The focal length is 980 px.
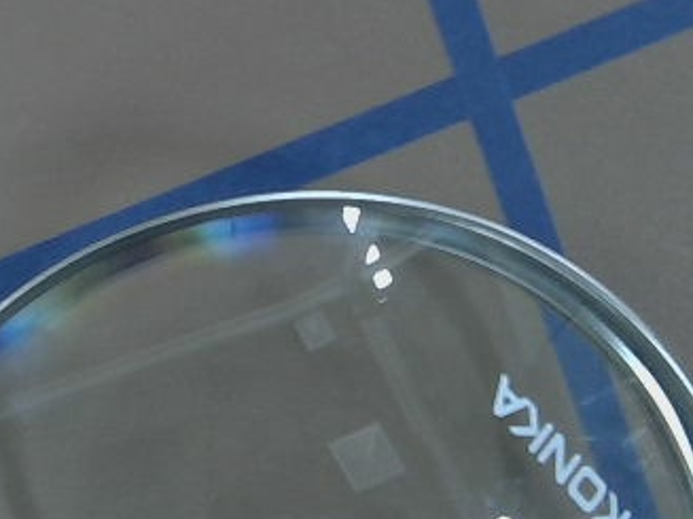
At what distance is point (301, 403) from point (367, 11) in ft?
0.276

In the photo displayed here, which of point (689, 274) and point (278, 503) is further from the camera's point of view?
point (689, 274)

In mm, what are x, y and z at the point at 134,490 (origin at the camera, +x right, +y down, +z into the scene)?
(-44, 48, 205)

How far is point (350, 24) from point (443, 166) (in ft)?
0.121

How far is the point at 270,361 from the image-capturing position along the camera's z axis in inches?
8.14

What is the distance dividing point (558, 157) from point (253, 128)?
68 mm

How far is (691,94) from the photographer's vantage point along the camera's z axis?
0.224 metres

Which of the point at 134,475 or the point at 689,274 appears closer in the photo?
the point at 134,475

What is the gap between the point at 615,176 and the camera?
22.4 cm

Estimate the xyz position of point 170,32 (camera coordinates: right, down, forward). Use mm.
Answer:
(-37, -47, 201)

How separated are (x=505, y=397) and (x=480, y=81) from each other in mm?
68

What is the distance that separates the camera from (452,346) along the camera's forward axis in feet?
0.694

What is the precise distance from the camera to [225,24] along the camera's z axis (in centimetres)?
20.3

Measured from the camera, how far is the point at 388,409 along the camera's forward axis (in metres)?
0.211

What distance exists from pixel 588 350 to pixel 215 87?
97 mm

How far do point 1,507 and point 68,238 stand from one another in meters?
0.057

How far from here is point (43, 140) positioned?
0.658ft

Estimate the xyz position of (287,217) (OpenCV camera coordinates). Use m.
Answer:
(-0.012, -0.009, 0.202)

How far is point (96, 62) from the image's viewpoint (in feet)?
0.655

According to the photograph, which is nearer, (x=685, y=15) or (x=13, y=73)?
(x=13, y=73)

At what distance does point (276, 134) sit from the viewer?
0.685 ft
